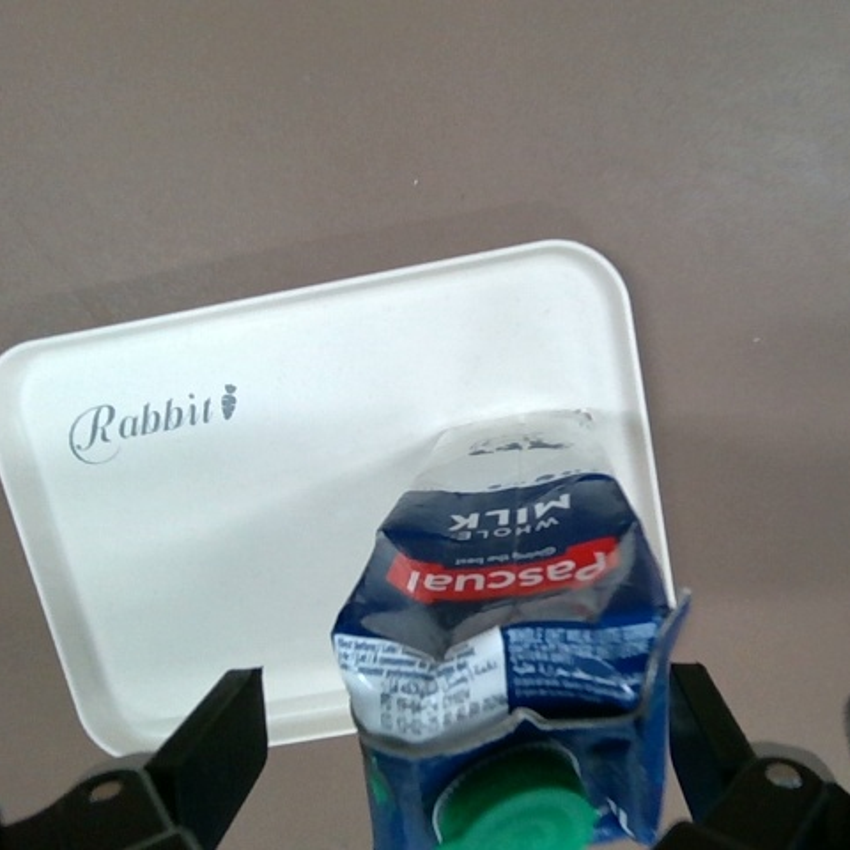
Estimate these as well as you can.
left or right to line up w/ the green cap located at (521, 801)? Right.
